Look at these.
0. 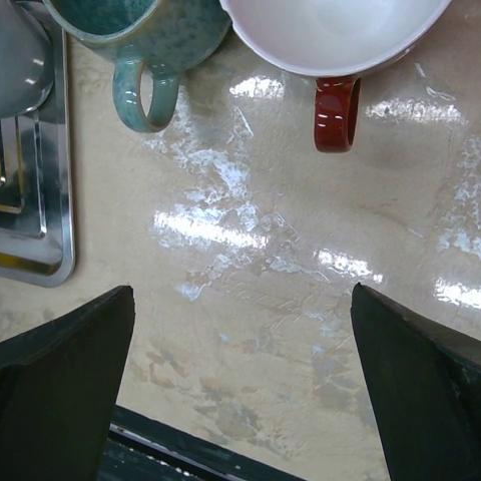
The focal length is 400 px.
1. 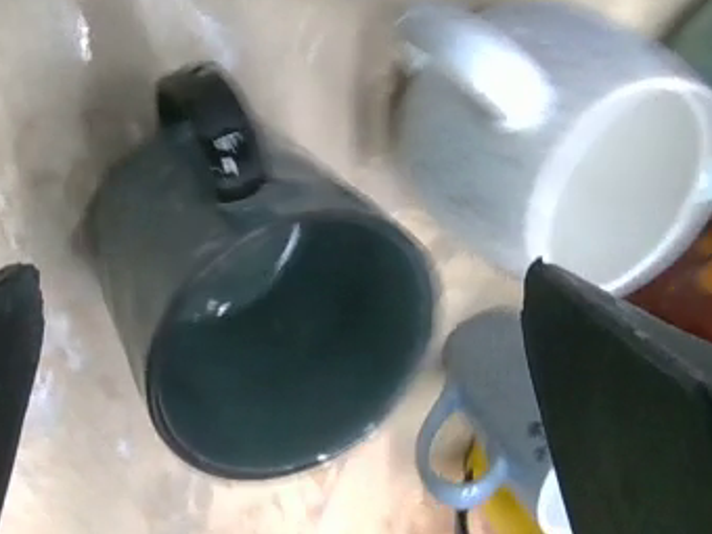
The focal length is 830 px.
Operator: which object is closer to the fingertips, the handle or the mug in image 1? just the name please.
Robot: handle
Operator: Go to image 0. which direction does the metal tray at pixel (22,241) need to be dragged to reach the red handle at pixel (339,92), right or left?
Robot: right
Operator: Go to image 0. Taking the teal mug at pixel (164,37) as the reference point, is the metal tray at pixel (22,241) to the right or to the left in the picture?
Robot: left
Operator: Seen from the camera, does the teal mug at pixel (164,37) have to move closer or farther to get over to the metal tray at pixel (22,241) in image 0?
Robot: farther
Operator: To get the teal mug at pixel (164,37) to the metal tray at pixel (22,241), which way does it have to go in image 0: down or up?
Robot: down
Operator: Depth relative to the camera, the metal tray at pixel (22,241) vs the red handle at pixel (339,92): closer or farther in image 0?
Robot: farther
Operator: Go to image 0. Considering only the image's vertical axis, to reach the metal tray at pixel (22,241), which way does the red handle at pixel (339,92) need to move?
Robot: down
